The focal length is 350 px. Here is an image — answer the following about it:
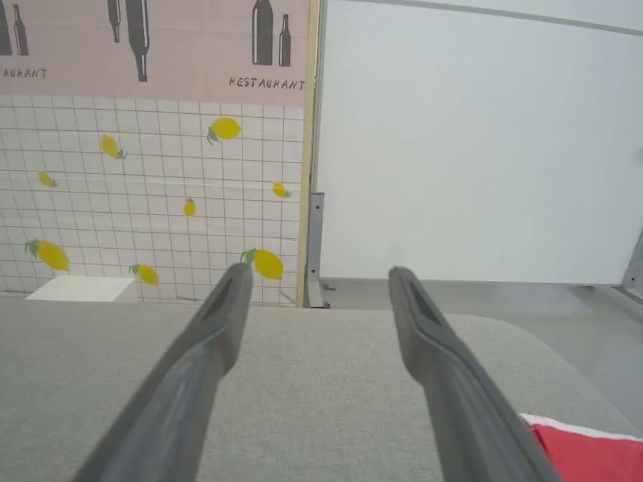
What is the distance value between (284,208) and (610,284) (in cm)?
114.7

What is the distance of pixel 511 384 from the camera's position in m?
0.35

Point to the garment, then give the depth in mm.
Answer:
[617, 462], 238 mm

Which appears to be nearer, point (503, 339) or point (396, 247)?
point (503, 339)

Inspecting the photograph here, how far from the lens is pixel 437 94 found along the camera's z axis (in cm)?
95.6

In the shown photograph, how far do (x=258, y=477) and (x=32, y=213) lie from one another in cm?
97.5

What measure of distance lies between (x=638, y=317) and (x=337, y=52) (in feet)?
4.07

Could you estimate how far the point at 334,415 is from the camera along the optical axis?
0.29m

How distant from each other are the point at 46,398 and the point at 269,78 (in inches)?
28.63

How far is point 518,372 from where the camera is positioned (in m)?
0.38

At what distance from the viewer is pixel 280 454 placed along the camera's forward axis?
0.26 metres

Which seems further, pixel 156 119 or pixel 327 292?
pixel 327 292

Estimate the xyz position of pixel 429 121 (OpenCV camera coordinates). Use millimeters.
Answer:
(301, -332, 979)

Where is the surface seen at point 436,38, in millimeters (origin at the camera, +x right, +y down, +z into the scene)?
(302, -529, 914)

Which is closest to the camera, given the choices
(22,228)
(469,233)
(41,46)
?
(41,46)

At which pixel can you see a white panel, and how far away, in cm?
[490,145], 101.3 cm

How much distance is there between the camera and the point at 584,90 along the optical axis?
38.44 inches

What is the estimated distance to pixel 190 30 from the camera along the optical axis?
0.75m

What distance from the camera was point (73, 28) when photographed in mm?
724
